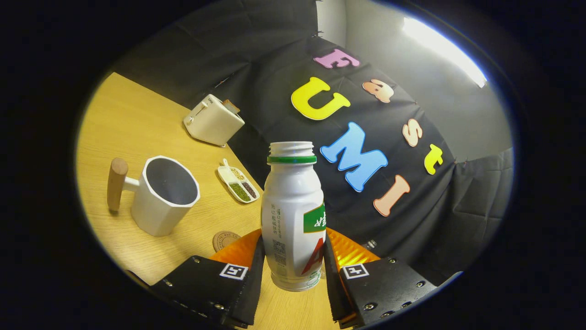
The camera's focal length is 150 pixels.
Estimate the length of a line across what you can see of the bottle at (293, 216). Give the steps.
Physical size ≈ 4.7 cm
Endpoints: (261, 216), (325, 216)
Apparent size = 325 − 261 = 64 px
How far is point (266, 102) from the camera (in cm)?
73.6
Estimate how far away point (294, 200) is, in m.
0.095
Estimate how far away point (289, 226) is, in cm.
9.5
